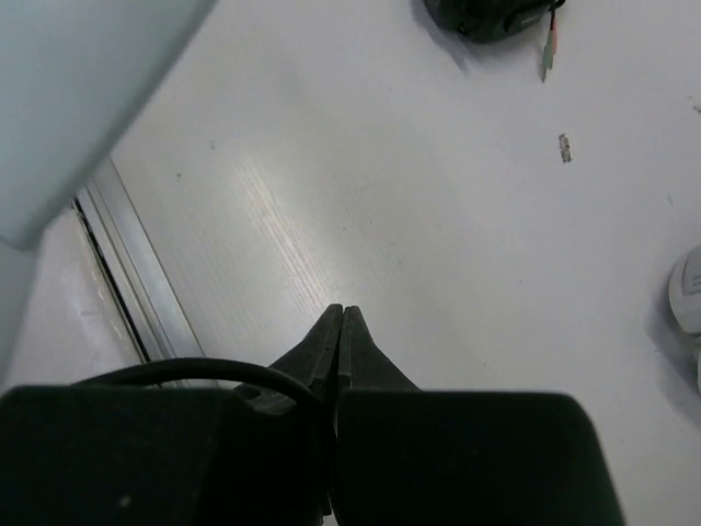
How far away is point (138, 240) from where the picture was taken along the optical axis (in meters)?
0.358

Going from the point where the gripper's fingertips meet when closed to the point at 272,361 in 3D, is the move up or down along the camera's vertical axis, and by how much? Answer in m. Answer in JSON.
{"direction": "down", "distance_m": 0.062}

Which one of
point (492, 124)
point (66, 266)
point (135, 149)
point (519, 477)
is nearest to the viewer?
point (519, 477)

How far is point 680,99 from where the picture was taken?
0.452 meters

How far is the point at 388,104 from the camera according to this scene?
1.358 ft

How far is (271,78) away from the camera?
40.9 cm

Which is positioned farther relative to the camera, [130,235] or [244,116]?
[244,116]

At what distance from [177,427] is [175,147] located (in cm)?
39.8

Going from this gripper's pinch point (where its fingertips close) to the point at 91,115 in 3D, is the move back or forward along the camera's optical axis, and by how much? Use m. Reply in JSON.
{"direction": "back", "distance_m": 0.101}

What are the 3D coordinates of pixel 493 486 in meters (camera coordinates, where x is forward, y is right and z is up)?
(0.029, 0.009, -0.015)

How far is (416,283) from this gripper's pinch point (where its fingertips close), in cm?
22.8

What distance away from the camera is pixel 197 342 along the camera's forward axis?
0.341 meters

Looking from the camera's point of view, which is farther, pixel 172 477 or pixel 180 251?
pixel 180 251

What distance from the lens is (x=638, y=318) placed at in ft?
1.254

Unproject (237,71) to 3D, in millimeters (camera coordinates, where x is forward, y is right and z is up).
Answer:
(407, -117, 179)

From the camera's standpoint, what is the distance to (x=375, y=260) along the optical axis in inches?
14.66

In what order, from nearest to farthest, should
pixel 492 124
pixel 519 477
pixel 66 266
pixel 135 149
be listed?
pixel 519 477, pixel 66 266, pixel 135 149, pixel 492 124

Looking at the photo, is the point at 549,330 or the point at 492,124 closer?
the point at 549,330

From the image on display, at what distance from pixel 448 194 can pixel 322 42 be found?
7.81 inches

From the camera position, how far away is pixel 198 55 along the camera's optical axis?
408mm

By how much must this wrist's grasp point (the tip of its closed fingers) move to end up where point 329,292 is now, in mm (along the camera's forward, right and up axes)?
(212, -20, -8)

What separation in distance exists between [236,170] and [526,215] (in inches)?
10.54

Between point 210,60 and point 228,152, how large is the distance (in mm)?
100

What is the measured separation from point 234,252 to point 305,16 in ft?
0.833

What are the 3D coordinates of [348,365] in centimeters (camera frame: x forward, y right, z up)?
(9.1, -0.2, -2.2)

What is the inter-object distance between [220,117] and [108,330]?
0.677ft

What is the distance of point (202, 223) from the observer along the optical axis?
1.202 feet
